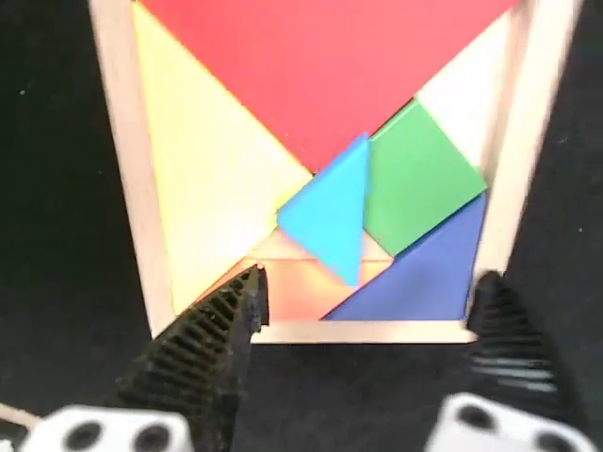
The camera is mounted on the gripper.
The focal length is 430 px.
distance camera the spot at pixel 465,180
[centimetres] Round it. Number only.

13

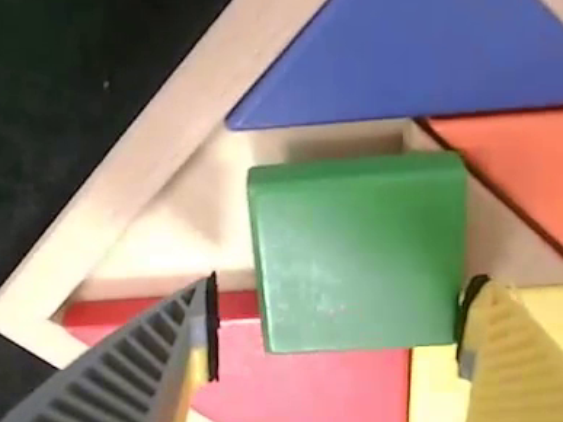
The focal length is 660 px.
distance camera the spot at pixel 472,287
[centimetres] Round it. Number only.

12

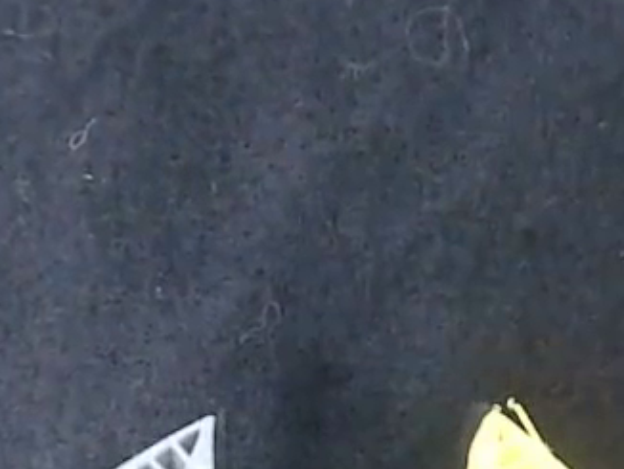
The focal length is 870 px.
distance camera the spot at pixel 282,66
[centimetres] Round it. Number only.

14

